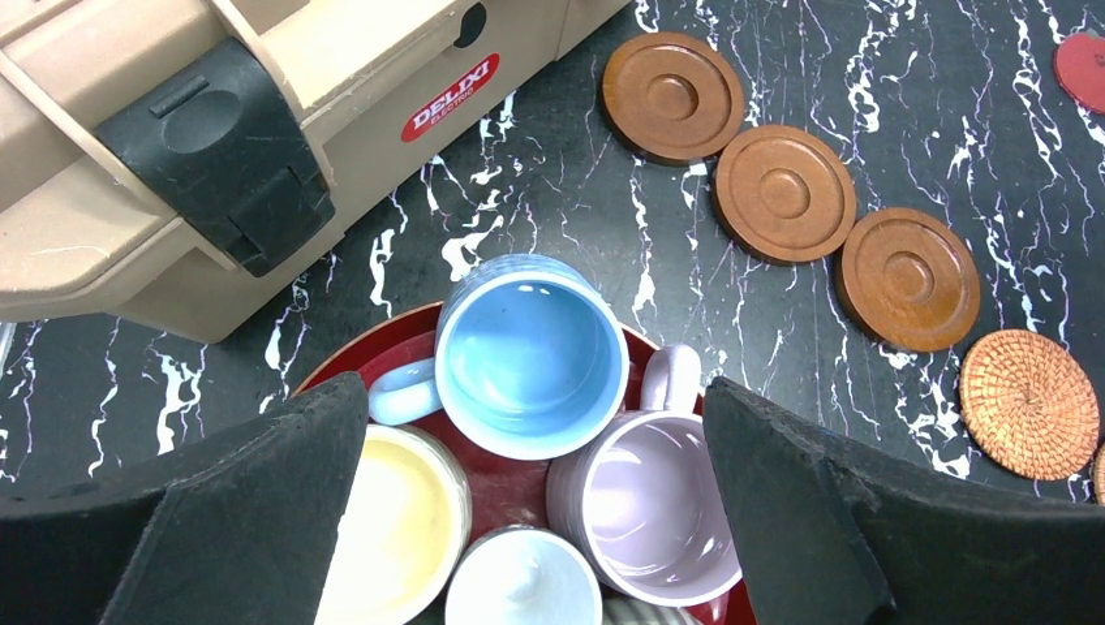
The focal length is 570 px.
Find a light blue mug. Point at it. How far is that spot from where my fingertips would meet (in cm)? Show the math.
Where the fingertips would meet: pixel (533, 385), depth ≈ 14.9 cm
Light blue mug: pixel (523, 376), depth ≈ 33.0 cm
Forward = object depth - fingertip depth = 33.0 - 14.9 = 18.1 cm
Right of the fingertips ≈ -0.9 cm
Down from the fingertips ≈ 1.7 cm
Total distance = √(forward² + right² + down²) = √(18.1² + (-0.9)² + 1.7²) = 18.2 cm
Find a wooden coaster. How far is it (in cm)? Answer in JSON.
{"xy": [785, 192], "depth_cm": 41.4}
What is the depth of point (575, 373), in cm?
30.7
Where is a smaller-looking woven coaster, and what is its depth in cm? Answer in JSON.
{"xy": [1026, 391], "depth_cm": 39.9}
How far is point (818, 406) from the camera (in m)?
0.38
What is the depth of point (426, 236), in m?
0.38
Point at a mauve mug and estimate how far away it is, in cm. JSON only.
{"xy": [631, 494], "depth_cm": 33.3}
